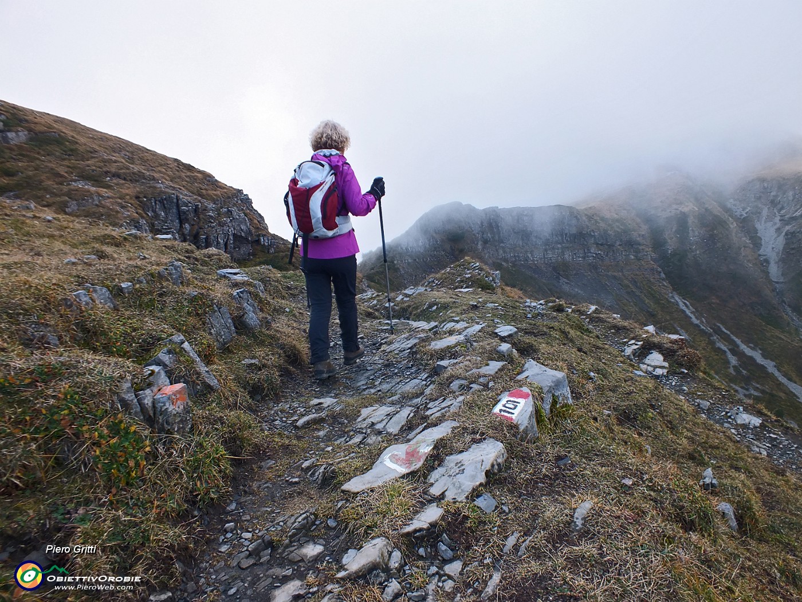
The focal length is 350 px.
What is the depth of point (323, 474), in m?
3.89
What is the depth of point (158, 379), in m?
3.92
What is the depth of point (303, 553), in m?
2.89
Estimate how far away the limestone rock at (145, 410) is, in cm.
357.8
